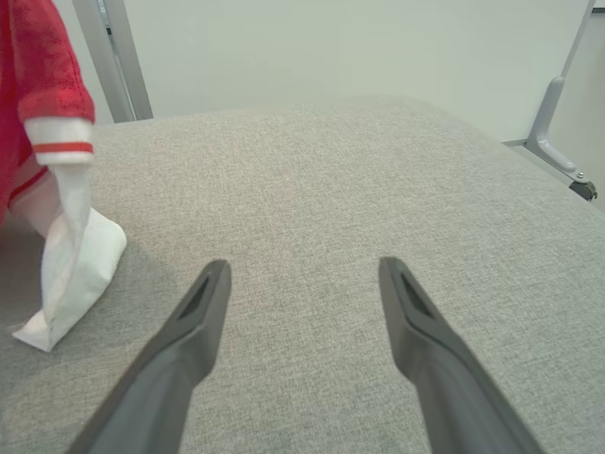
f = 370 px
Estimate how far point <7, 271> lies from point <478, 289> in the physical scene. 0.28 m
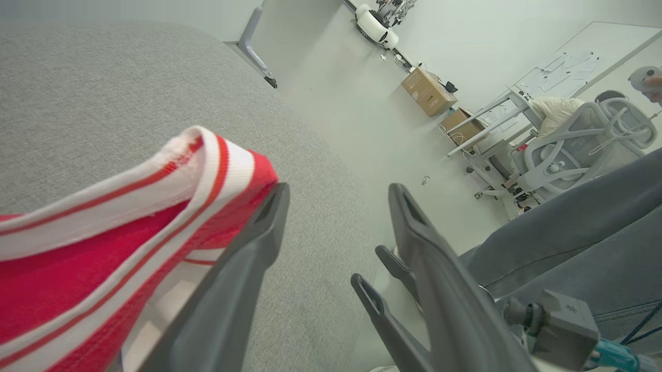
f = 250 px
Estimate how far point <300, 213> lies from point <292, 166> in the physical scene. 0.08 m
